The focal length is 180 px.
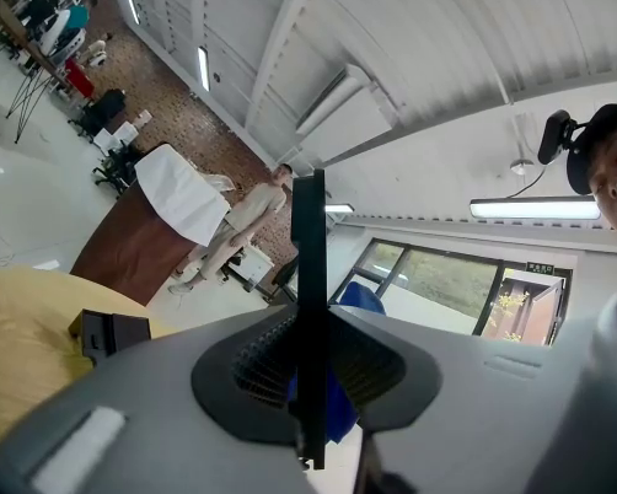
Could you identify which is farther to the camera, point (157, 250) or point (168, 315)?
point (168, 315)

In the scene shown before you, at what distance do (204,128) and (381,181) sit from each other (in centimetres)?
404.7

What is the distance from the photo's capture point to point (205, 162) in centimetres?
355.8

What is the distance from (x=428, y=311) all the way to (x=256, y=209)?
8.731 ft

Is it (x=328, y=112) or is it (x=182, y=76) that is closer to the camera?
(x=328, y=112)

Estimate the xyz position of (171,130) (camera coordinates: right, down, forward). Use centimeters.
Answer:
(-313.1, -249.7, 308.7)

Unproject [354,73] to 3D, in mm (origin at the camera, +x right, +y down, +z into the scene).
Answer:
(433, -1579, 1226)

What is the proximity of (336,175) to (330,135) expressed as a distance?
1.319 metres

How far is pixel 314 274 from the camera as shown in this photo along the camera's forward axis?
113 millimetres

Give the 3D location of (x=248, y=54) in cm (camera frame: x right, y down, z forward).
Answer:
(-94.4, -289.9, 184.9)

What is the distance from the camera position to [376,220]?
3.784 metres

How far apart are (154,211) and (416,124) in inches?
90.68

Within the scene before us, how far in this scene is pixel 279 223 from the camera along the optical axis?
172.74 inches

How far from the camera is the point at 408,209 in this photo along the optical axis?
114.31 inches

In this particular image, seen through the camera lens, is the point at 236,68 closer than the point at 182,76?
Yes

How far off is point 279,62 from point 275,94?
0.648 metres

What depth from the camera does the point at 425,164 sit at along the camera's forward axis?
1.899 m

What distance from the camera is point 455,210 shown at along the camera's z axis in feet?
7.173

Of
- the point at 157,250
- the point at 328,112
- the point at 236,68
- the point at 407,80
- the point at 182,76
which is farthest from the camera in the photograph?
the point at 182,76

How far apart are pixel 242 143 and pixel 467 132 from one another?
4.341m

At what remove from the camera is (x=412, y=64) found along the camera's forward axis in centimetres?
100.5

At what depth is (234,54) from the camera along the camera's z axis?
1.968 meters

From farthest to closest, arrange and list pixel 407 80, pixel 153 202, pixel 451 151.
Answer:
pixel 451 151 > pixel 407 80 > pixel 153 202
